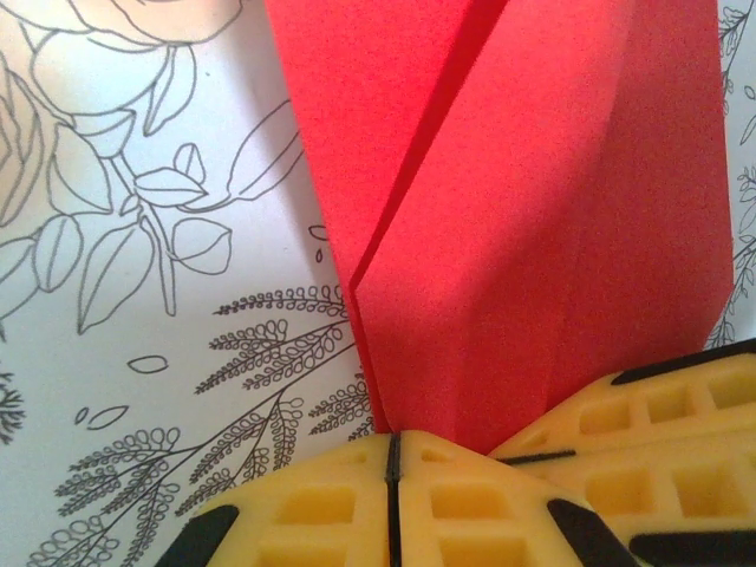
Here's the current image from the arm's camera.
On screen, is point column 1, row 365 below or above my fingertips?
above

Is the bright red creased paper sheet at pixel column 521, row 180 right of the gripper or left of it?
right

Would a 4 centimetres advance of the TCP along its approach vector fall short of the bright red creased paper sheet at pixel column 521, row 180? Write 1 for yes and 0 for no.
0

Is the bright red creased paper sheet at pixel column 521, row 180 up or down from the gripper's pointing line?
up

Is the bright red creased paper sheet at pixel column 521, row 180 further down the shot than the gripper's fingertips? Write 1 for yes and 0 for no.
0

